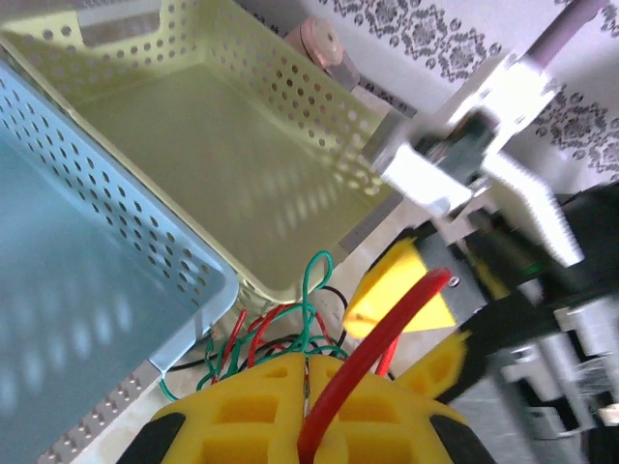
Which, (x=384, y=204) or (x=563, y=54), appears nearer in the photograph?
(x=384, y=204)

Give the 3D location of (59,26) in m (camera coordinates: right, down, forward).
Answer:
(-0.196, -0.168, 0.303)

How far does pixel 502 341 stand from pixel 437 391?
0.083 ft

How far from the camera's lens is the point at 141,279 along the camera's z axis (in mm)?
280

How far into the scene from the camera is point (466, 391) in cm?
11.0

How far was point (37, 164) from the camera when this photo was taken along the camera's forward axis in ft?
0.977

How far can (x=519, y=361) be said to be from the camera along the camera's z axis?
4.40 inches

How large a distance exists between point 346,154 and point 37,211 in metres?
0.272

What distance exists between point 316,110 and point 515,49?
28.4 centimetres

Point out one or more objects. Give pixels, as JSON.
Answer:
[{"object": "red cable", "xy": [387, 323]}]

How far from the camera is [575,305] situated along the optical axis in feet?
0.369

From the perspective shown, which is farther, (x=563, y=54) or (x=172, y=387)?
(x=563, y=54)

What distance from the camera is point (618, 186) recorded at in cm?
15.2

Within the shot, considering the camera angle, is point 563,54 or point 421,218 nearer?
point 421,218

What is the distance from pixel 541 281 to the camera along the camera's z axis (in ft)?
0.416

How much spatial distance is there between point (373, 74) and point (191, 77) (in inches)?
11.23

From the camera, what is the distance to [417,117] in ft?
0.420

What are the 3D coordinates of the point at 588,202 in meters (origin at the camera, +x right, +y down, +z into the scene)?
(0.116, -0.013, 0.153)
